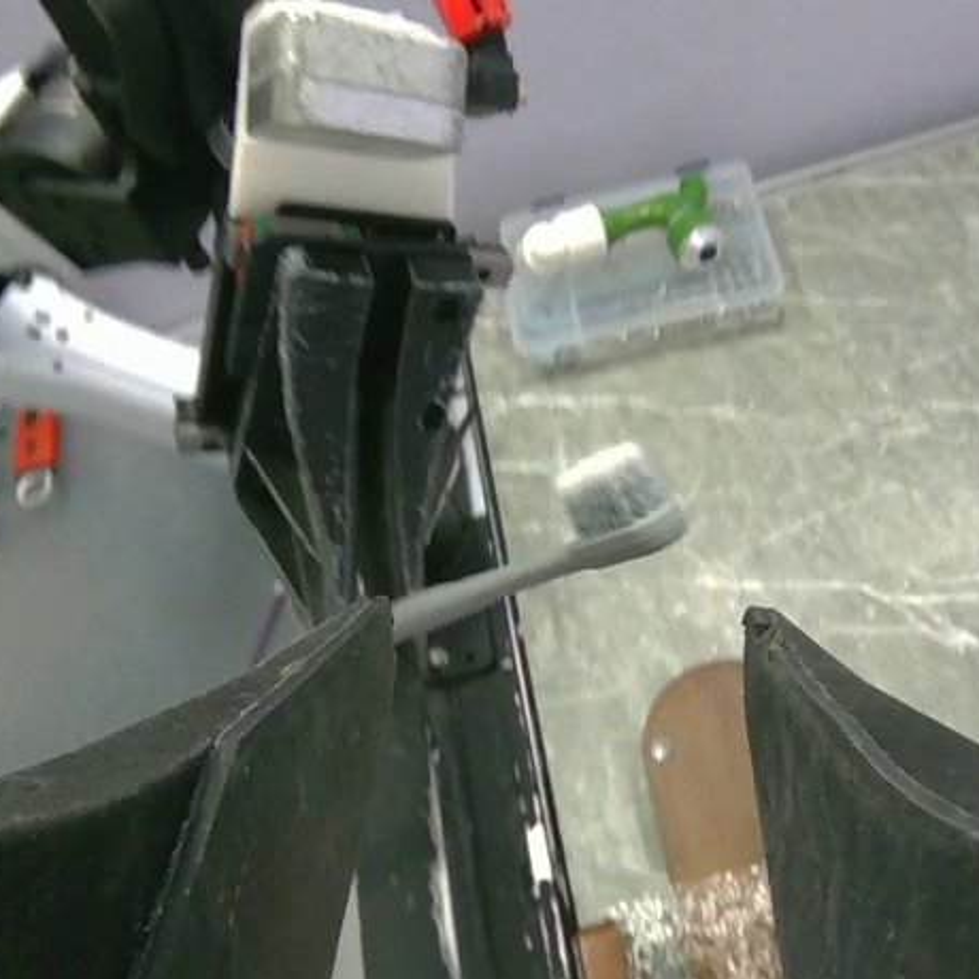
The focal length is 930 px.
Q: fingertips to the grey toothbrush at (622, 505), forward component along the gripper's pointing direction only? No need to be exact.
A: 0.01 meters
